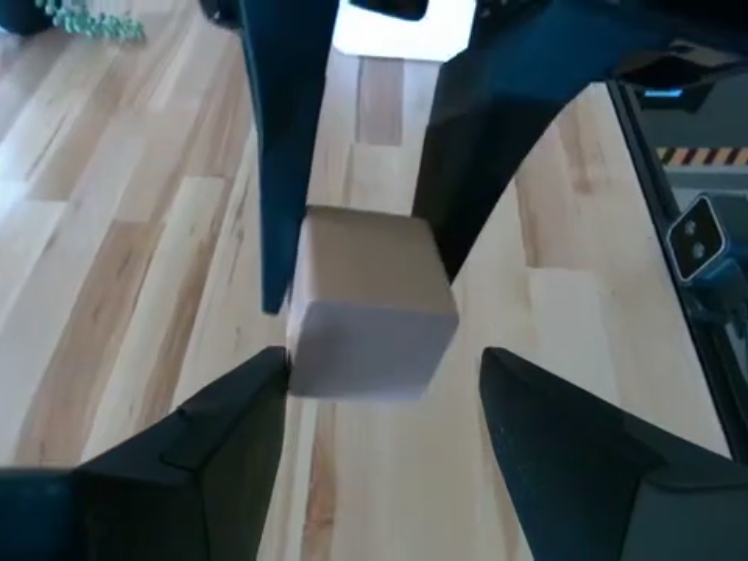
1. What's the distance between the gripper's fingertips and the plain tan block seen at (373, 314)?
Around 23 mm.
